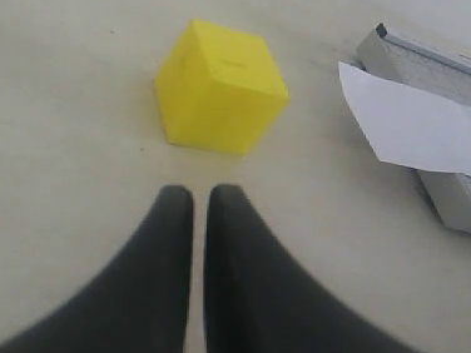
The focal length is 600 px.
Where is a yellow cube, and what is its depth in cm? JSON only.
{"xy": [219, 86], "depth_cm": 36.5}
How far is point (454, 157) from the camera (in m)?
0.500
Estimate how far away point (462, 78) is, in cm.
63.9
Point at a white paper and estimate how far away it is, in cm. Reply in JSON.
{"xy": [455, 135], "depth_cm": 53.2}
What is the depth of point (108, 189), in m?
0.343
